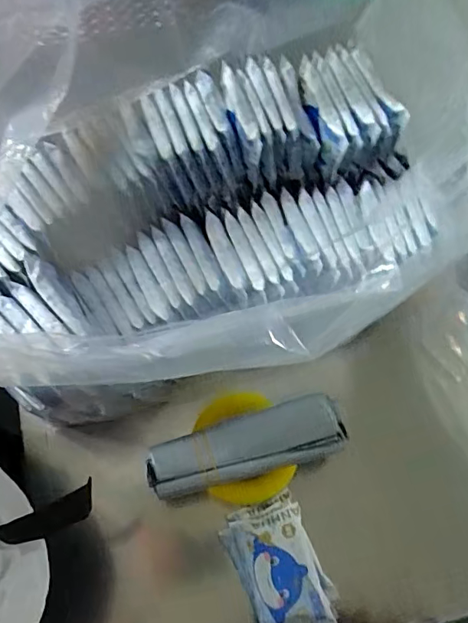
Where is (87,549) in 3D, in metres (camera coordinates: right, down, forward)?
(-0.173, 0.280, 0.522)

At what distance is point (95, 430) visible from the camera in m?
0.625

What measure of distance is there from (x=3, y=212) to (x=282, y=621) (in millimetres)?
537

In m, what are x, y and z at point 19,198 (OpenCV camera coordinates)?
(-0.228, -0.115, 0.513)

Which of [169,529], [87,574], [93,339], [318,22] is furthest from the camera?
[169,529]

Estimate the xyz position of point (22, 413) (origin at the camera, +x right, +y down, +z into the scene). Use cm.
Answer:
(-27.0, 13.3, 58.3)

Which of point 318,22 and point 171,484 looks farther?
point 318,22

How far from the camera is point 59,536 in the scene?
0.516 meters

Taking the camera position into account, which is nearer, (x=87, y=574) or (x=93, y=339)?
(x=93, y=339)

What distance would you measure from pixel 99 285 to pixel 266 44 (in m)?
0.336

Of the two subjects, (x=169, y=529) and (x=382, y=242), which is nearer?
(x=382, y=242)

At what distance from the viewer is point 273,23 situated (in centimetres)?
55.8

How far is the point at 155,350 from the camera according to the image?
482 mm

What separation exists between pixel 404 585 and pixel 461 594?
0.073 metres

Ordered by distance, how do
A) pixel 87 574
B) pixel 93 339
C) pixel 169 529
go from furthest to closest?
pixel 169 529 → pixel 87 574 → pixel 93 339

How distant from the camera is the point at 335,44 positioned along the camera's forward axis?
24.65 inches

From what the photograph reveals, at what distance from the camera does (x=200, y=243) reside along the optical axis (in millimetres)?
599

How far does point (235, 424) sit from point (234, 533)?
13.0 cm

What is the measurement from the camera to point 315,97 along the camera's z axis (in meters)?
0.617

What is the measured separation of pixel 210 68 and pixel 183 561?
2.872 ft

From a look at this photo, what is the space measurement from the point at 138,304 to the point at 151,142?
7.13 inches

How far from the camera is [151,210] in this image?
587 mm

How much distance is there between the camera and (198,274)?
0.578 m
